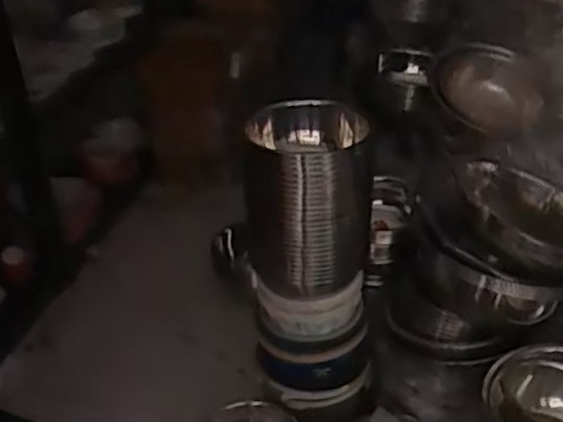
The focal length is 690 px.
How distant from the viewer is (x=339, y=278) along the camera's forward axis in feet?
4.589

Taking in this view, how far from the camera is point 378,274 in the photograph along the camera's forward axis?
5.620 feet

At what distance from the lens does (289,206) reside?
126.2 cm

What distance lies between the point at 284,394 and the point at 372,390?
0.826ft

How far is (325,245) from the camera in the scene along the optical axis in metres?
1.331

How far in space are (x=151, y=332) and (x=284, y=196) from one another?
1179 millimetres

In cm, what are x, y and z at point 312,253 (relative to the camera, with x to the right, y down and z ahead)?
(6.2, 8.4, 133.7)

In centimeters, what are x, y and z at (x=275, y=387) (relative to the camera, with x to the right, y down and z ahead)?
(-1.3, 39.0, 150.7)

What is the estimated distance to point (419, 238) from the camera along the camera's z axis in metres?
1.583

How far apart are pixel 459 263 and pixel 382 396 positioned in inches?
16.33

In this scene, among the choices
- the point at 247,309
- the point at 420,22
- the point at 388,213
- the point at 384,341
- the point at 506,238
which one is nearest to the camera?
the point at 506,238

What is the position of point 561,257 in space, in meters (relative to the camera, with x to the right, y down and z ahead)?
(0.554, 0.093, 1.342)

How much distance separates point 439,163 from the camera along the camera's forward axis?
2.006m

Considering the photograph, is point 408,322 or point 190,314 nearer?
point 408,322

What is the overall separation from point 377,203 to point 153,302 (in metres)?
0.924

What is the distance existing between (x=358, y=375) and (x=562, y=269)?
1.625ft

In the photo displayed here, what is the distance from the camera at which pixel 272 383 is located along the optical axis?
4.959ft

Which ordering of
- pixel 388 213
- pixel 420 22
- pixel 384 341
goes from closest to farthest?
pixel 384 341, pixel 388 213, pixel 420 22

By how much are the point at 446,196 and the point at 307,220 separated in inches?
32.46

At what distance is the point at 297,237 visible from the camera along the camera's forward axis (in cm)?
131.4

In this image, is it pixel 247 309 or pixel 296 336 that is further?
pixel 247 309

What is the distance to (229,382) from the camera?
2.015 metres

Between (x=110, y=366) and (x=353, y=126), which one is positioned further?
(x=110, y=366)
